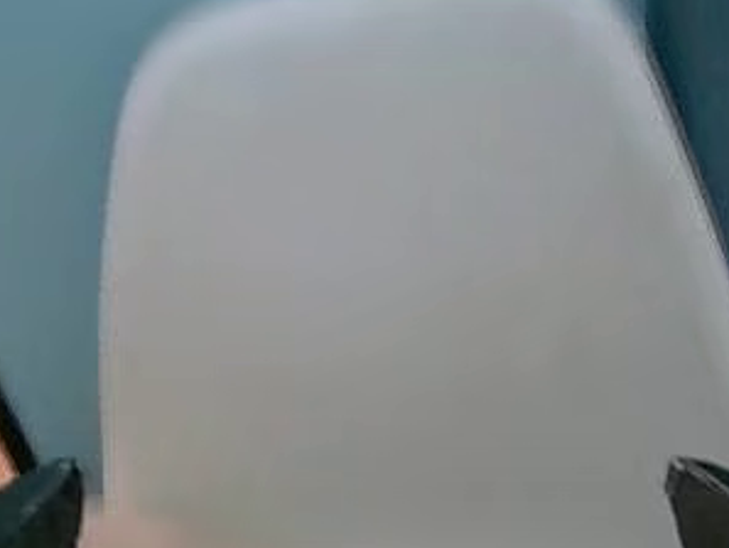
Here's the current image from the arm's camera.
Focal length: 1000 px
Q: Give me the depth of the point at <678, 246>. I need it in metres.
A: around 0.458 m
Q: What's the as-the-crow-flies distance from the point at <516, 330> to the point at <582, 126>? I need it in metres.
A: around 0.101 m
Q: Need depth of the point at <170, 23> from the camera. I need it in metres.
A: around 0.552 m
Q: Need depth of the point at <516, 330> from the camera. I need it in metres.
A: around 0.496 m
Q: For the log: distance between the point at <170, 23> and the point at <710, 217>? I need it in metres.
A: around 0.298 m
Q: distance from camera to the point at <710, 217>? I need it in metres.
A: around 0.485 m
Q: 0.22 m — is the point at <582, 126> closer than that to the camera?
A: no
